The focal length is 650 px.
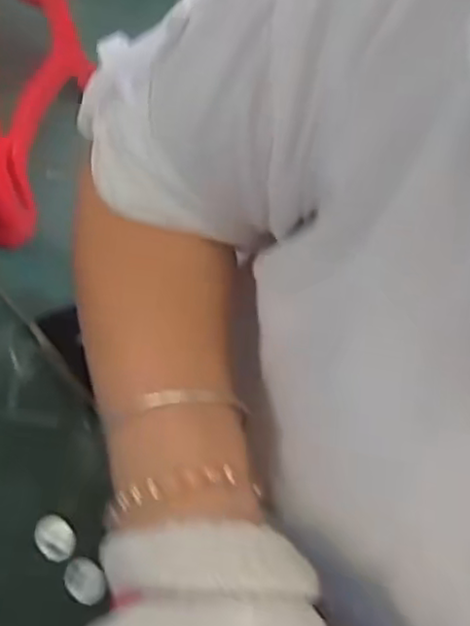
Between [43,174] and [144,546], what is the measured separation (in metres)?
1.061

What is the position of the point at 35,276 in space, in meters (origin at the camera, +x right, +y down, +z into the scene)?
(-0.352, -0.065, 1.126)

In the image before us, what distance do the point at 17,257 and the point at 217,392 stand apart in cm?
93.3

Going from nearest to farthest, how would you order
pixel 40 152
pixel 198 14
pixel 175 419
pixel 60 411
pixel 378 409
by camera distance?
pixel 378 409 → pixel 198 14 → pixel 175 419 → pixel 60 411 → pixel 40 152

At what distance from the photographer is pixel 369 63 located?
0.176 m

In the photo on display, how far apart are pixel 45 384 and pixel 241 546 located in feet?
0.539

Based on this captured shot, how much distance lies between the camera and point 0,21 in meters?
1.123

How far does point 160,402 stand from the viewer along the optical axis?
0.881 feet

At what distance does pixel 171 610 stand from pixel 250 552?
0.031 meters

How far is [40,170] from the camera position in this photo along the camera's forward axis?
1.185 m

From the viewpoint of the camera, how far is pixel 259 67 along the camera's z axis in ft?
0.690

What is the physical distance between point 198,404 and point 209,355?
0.024 meters

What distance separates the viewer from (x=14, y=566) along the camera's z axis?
1.110ft

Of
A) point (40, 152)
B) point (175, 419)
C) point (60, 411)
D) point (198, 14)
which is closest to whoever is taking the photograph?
point (198, 14)

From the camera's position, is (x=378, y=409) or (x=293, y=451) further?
(x=293, y=451)

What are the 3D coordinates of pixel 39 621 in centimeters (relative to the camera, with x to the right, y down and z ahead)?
(-9.5, 14.5, 33.3)

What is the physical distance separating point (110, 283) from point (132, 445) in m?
0.076

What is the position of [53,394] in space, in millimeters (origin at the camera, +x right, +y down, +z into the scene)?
(-99, 43, 358)

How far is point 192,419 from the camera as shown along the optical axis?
0.265m

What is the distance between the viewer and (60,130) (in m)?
1.174

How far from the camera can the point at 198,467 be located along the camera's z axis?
25.3cm

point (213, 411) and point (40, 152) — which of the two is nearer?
point (213, 411)
